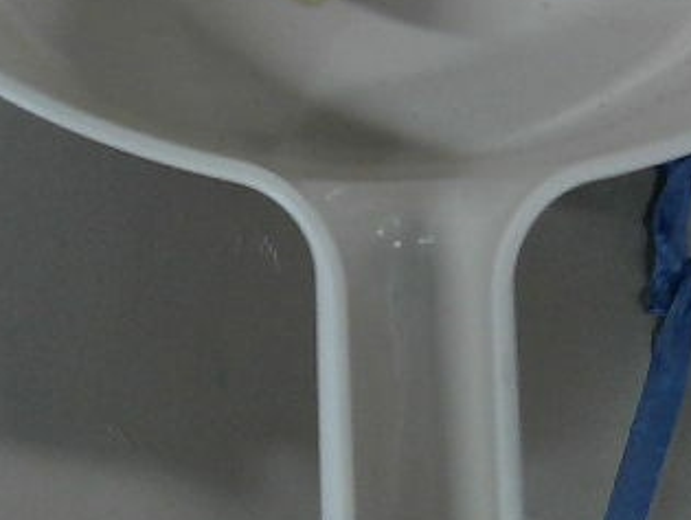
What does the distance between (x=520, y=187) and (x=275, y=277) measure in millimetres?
91

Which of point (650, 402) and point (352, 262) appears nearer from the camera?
point (352, 262)

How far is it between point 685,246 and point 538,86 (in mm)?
54

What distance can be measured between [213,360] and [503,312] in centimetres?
10.4

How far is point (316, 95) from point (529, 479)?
0.10 meters

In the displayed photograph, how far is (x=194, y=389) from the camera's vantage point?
0.24 m

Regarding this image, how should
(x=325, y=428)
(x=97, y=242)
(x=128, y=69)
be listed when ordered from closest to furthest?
(x=325, y=428) → (x=128, y=69) → (x=97, y=242)

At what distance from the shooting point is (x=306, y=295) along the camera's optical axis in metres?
0.24

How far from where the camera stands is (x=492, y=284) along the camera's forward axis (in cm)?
15.4

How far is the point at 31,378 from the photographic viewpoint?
23.9 centimetres

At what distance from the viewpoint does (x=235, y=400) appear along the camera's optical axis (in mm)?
240

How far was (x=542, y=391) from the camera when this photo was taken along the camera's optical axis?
0.790 ft

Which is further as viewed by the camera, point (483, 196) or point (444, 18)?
point (444, 18)

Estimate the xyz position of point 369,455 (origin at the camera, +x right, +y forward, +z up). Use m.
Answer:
(0.004, 0.152, -0.029)

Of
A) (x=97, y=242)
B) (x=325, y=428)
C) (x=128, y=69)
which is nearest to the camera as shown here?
(x=325, y=428)

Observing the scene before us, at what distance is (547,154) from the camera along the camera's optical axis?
0.654 feet

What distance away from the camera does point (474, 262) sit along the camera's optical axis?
0.513 feet

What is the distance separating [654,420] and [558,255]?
0.05 metres

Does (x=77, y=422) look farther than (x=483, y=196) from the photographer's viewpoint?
Yes

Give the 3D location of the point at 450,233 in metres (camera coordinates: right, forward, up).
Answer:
(0.016, 0.159, 0.004)

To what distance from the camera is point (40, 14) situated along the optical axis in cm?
20.8

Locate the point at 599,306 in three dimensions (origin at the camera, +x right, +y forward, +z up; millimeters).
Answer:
(60, 240, -11)

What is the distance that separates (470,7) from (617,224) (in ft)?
0.20
